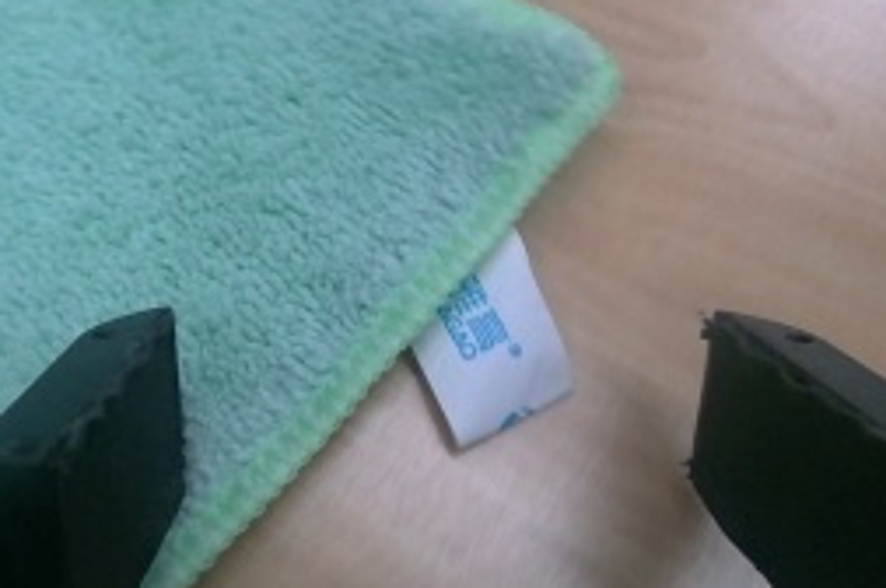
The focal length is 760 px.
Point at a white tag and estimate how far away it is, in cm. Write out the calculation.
Pixel: (492, 351)
Opposite edges: (426, 370), (549, 311)
Size in the image = sqrt((549 - 426)^2 + (370 - 311)^2) = 136 px
Actual size: about 1.7 cm
Distance = focal length * actual size / size in the image = 760 * 1.7 / 136 = 9.5 cm
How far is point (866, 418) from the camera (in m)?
0.067
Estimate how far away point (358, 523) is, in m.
0.103
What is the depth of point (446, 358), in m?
0.096
